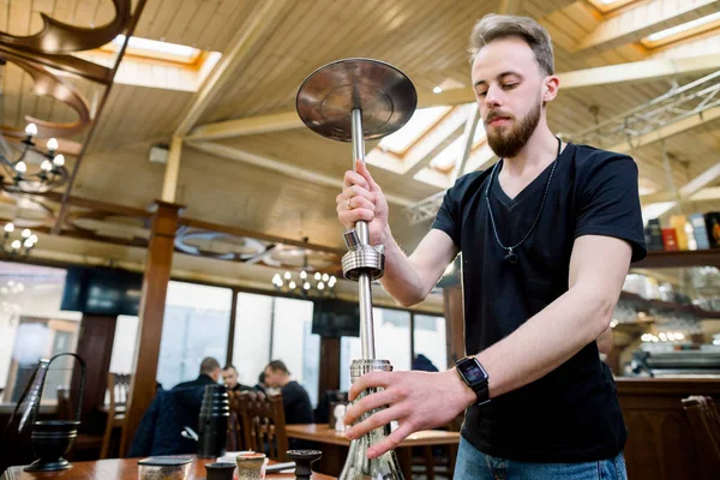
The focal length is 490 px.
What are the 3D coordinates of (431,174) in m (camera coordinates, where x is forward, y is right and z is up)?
(8.02, 1.17, 1.07)

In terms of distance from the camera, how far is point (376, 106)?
838mm

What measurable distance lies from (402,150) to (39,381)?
21.3 ft

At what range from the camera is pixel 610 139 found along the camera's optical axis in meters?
6.57

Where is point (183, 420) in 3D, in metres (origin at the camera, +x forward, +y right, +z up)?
(3.19, -1.15, -1.18)

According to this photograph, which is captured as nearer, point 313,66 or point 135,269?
point 313,66

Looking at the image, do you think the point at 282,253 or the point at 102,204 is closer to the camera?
the point at 102,204

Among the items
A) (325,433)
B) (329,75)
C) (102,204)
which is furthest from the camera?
(102,204)

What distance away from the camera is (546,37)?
0.95 m

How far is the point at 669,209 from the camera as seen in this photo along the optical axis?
9.35 metres

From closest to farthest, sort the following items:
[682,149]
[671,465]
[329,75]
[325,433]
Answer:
1. [329,75]
2. [671,465]
3. [325,433]
4. [682,149]

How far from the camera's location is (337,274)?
29.5 feet

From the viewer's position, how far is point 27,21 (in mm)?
3562

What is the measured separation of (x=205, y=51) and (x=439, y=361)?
11285 millimetres

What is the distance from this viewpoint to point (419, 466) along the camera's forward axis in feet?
19.2

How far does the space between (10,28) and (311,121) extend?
156 inches

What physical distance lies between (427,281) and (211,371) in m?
4.71

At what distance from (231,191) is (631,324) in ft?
41.4

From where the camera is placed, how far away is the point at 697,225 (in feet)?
11.0

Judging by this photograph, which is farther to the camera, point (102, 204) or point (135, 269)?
point (135, 269)

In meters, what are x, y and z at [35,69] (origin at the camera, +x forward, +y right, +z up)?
(3.18, -2.11, 1.11)

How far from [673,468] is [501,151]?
250 centimetres

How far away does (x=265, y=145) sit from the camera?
21.3 ft
